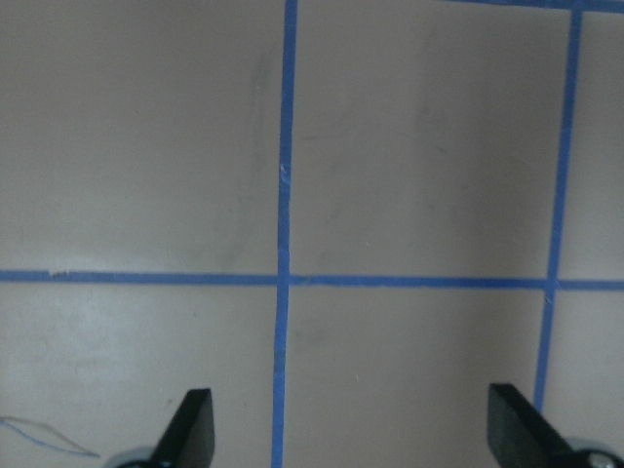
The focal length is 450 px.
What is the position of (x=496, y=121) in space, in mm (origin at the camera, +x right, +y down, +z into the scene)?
(154, -95, 381)

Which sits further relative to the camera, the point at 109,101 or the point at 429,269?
the point at 429,269

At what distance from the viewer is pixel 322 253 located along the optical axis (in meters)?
0.385

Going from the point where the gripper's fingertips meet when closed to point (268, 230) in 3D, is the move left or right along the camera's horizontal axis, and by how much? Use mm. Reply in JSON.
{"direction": "left", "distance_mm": 50}

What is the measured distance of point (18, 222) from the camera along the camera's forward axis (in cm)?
36.3

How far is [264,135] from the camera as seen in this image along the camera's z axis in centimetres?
36.9

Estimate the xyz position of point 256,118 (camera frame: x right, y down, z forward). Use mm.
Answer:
(-46, -93, 367)

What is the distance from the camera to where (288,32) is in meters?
0.360

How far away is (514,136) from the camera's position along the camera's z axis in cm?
38.4

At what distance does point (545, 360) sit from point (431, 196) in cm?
18.7

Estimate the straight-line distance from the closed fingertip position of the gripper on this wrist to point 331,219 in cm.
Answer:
23.2

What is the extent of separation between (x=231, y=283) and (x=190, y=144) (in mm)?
119

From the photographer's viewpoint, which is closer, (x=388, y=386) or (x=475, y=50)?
(x=475, y=50)

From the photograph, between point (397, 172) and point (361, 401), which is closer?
point (397, 172)

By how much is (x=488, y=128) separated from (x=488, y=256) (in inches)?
4.34

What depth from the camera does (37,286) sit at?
1.217 feet

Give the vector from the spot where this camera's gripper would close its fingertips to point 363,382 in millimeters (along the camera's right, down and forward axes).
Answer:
(32, 74, 243)

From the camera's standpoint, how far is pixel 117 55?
35.2 centimetres

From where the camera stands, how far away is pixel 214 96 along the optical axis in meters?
0.362

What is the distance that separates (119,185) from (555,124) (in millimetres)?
367

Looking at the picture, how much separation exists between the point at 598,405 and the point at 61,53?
21.93 inches

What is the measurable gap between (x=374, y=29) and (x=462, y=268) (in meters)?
0.213

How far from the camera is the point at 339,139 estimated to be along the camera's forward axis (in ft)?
1.226

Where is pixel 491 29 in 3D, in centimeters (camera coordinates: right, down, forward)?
(14.6, -16.8, 37.1)

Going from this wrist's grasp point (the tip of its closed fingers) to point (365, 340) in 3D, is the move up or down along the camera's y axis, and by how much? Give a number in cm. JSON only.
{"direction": "down", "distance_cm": 3.6}
